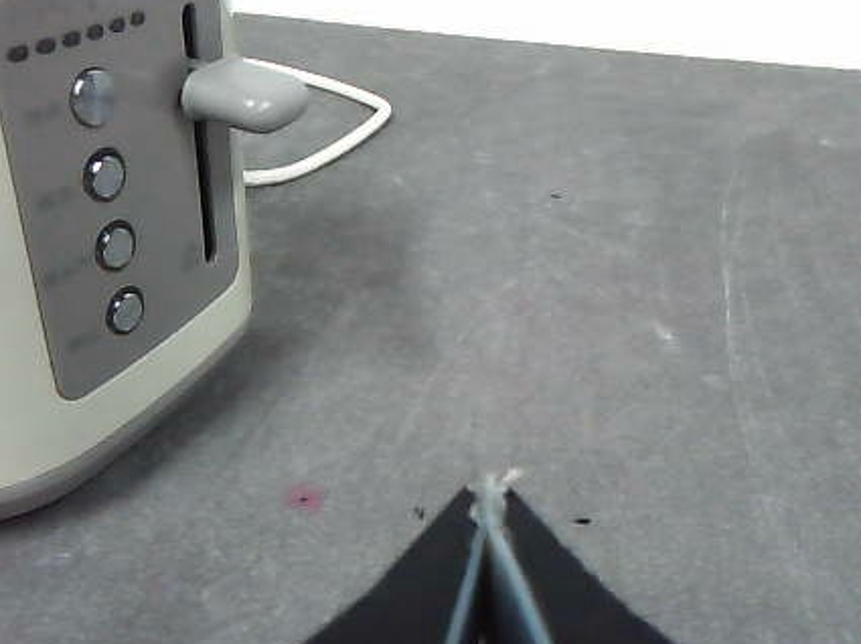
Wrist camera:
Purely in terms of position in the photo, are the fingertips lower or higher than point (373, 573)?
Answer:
higher
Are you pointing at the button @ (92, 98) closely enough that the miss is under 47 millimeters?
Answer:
no
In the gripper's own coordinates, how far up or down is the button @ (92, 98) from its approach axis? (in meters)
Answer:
up: 0.044 meters
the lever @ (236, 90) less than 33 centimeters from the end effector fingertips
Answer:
yes
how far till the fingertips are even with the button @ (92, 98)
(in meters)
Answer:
0.117 meters
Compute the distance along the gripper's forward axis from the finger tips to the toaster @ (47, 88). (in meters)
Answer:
0.105 meters
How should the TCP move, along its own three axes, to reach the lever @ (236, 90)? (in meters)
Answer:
left: 0.072 meters, up: 0.043 meters, forward: 0.142 meters
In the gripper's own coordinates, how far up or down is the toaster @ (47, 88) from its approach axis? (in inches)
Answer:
up: 1.9 inches
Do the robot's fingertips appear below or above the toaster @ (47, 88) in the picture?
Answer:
below
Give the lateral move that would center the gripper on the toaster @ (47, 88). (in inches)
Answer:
left: 4.2 inches
